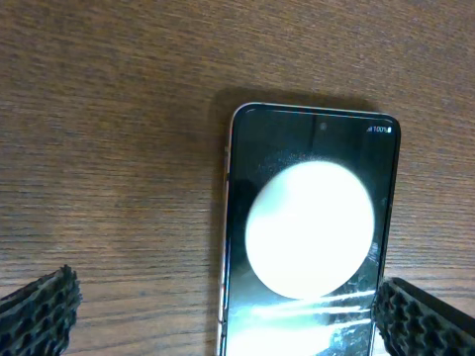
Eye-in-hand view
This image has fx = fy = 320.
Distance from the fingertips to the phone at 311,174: 5 centimetres.
